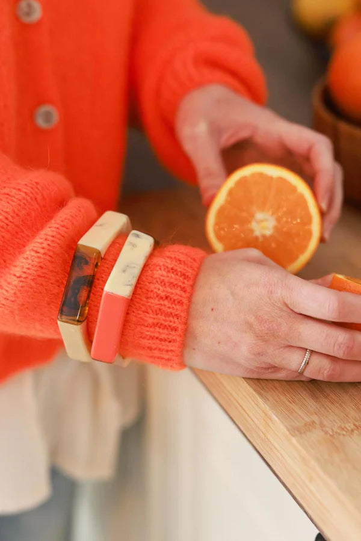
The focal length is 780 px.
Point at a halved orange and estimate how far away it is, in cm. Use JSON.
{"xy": [266, 215], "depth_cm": 48.2}
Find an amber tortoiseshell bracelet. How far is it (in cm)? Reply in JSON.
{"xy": [85, 281], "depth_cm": 41.1}
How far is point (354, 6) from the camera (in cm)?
71.5
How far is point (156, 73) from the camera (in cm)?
57.5
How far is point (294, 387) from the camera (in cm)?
42.9
